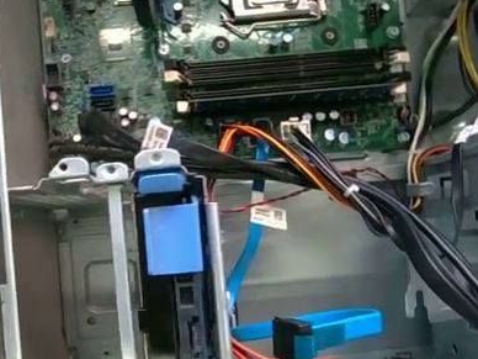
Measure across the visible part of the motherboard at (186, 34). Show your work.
Real size ~ 24.0 cm
Edge pixels: (43, 34), (401, 34)
Size in the image = 401 - 43 = 358 px
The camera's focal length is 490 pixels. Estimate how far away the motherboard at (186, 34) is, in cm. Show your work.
Depth = focal length * real size / size in the image = 490 * 24.0 / 358 = 32.8 cm
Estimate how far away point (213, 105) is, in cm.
30.9
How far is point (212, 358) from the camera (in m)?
0.196
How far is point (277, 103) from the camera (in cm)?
31.1
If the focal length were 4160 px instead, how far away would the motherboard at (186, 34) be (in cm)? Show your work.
Depth = focal length * real size / size in the image = 4160 * 24.0 / 358 = 278.9 cm
